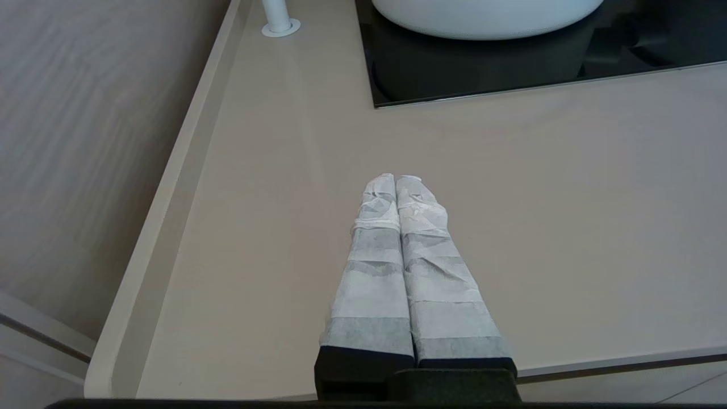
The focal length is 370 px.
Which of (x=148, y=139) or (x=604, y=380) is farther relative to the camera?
(x=148, y=139)

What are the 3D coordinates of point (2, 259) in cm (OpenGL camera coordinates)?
(-22.9, -3.2, -23.2)

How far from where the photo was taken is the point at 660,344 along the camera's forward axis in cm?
22.7

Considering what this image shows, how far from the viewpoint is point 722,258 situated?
0.255 meters

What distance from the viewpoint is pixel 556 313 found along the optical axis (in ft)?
0.804

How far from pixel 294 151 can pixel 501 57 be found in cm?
25.9

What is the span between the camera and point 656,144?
12.78 inches

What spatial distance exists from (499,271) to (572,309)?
5.2 cm

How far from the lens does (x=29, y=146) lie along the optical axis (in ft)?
0.838

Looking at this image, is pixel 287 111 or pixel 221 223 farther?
pixel 287 111

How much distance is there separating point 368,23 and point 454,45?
13.2 cm

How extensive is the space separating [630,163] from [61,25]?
1.583 ft

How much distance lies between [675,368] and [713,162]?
0.189 m

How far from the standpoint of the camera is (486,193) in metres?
0.312

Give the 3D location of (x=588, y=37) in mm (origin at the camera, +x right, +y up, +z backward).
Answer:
(263, 200, -426)

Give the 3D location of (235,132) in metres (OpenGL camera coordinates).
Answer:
(-0.139, 0.083, -0.398)

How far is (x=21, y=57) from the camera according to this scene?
256 mm

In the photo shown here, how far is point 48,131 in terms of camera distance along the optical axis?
270 mm

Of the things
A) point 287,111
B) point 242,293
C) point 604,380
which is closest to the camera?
point 604,380

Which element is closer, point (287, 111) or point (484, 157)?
point (484, 157)

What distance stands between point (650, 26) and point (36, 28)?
1.975 feet

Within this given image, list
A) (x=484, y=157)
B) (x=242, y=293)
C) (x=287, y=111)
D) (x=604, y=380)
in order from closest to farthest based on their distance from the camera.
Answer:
(x=604, y=380) → (x=242, y=293) → (x=484, y=157) → (x=287, y=111)

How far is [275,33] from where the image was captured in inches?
20.47
